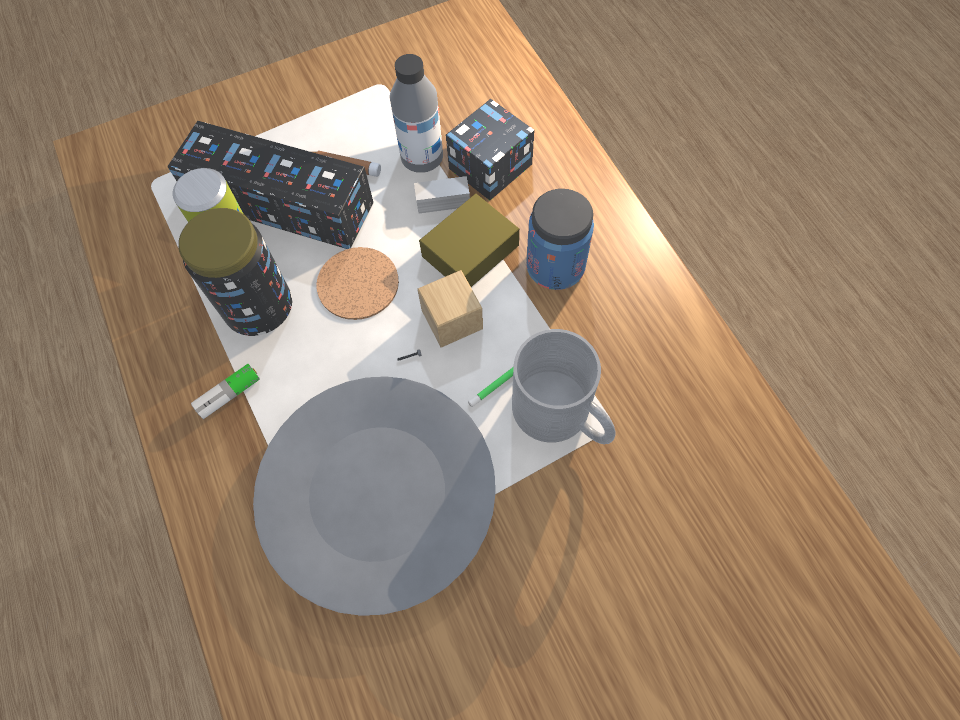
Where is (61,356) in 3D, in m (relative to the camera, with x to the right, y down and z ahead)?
(-0.985, -0.008, 1.715)

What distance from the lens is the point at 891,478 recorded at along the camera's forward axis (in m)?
1.549

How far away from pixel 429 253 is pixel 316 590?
0.370 m

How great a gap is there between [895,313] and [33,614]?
1.995m

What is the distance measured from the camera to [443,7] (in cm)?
100.3

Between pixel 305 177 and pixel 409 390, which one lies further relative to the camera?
pixel 305 177

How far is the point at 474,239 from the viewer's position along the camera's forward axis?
31.57 inches

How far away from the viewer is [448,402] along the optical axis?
2.427ft

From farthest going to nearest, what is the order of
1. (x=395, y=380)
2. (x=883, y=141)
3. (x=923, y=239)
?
(x=883, y=141)
(x=923, y=239)
(x=395, y=380)

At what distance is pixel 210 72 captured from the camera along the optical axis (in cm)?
207.9

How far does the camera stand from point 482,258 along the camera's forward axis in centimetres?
79.1

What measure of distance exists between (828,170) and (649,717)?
1.666 meters

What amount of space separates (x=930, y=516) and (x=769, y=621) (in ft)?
3.562

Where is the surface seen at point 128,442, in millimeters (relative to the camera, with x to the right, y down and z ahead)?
(-783, 184, 1623)

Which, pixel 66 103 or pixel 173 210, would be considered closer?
pixel 173 210

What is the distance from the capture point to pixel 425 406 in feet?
2.441

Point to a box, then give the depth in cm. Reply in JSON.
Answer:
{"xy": [470, 240], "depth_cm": 80.1}

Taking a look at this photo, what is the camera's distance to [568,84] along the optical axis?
2.028m
